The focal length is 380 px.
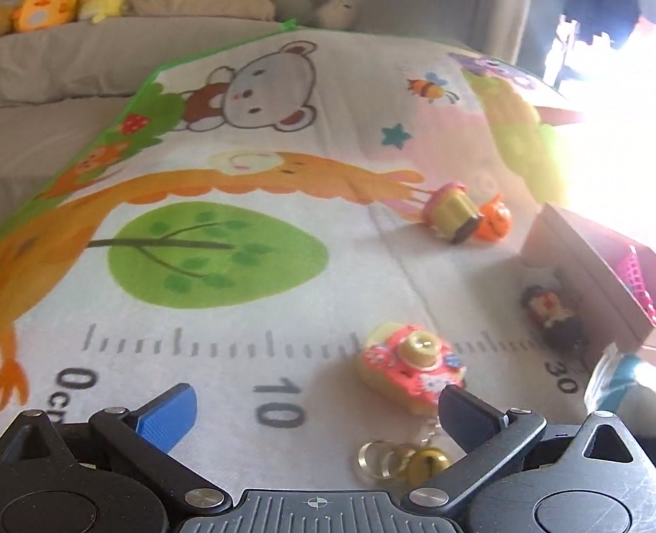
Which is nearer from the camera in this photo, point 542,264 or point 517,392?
point 517,392

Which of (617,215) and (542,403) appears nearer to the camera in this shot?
(542,403)

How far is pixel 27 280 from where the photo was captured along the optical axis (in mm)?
207

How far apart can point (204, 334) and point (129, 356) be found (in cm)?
4.3

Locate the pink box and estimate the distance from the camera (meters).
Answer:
[620,285], 0.223 meters

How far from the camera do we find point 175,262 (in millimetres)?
246

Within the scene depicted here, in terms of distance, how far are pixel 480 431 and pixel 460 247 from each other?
27.9 centimetres

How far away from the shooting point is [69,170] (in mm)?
523

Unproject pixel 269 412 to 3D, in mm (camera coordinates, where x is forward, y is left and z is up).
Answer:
(165, 27, -67)

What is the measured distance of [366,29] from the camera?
116.9cm

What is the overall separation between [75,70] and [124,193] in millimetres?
1050

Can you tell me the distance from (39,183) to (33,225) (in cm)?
31.8

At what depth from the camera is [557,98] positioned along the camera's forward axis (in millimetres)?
560

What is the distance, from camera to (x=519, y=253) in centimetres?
37.9

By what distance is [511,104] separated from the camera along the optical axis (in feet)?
1.79

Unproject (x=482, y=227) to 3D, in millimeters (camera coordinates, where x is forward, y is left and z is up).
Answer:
(381, -165, 43)

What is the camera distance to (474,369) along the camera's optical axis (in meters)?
0.22

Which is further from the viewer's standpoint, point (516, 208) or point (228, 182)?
point (516, 208)

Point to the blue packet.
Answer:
(640, 399)
